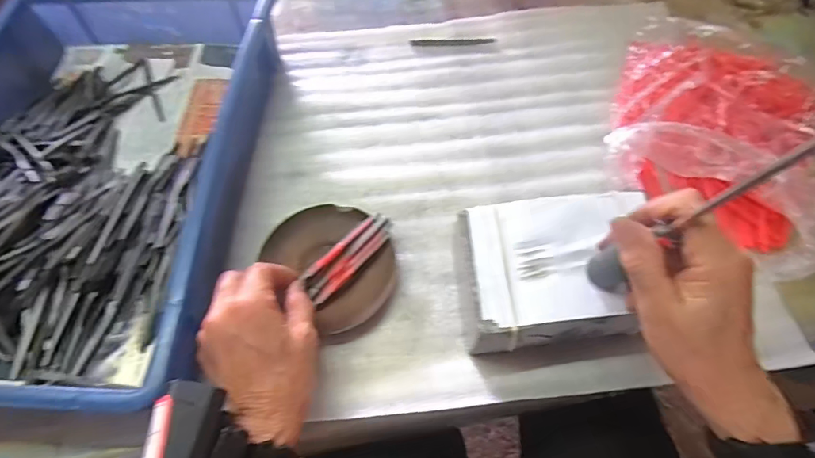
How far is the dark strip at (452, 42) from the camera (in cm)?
53.8
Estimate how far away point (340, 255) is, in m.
0.380
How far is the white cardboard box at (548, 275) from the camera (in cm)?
35.6
